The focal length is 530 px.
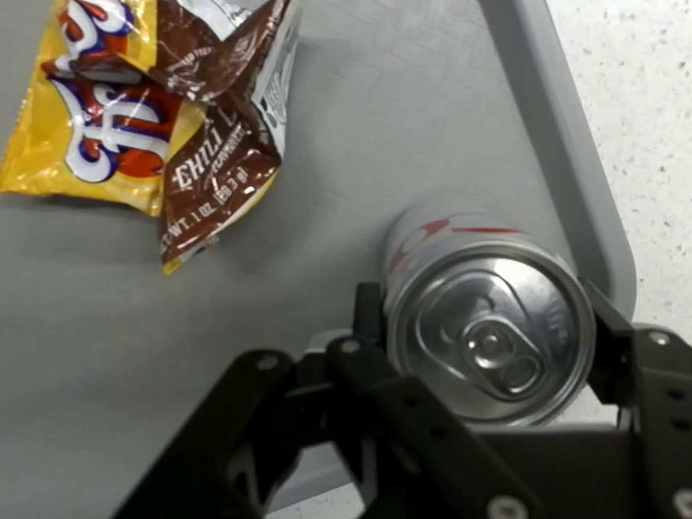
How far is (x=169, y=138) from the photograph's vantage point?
21.7 cm

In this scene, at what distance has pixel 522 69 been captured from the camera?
0.21m

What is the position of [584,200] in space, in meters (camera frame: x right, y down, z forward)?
(0.100, -0.025, 0.216)

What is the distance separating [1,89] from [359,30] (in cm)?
15.6

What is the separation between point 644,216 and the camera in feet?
0.76

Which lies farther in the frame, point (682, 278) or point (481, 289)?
point (682, 278)

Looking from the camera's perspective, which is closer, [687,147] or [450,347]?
[450,347]

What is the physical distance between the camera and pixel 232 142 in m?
0.19

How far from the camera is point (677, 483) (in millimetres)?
70

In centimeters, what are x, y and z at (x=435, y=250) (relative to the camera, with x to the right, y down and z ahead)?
(2.6, -0.3, 14.9)

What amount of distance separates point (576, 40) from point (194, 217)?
17.1 cm

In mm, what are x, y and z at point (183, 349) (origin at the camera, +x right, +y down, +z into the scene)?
(-78, 43, 259)

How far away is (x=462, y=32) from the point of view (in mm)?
216

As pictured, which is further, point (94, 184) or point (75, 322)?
point (75, 322)

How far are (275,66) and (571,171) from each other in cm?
12.6

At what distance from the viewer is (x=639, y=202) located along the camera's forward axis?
9.06 inches

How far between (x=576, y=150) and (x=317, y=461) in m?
0.19

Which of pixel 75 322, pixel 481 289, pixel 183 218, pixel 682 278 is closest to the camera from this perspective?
pixel 481 289

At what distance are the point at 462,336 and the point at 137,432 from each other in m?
0.20

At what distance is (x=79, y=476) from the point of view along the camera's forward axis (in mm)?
279

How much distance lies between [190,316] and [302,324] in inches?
2.08

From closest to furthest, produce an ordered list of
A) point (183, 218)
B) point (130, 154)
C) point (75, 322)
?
point (183, 218) → point (130, 154) → point (75, 322)

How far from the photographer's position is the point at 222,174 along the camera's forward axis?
191 millimetres
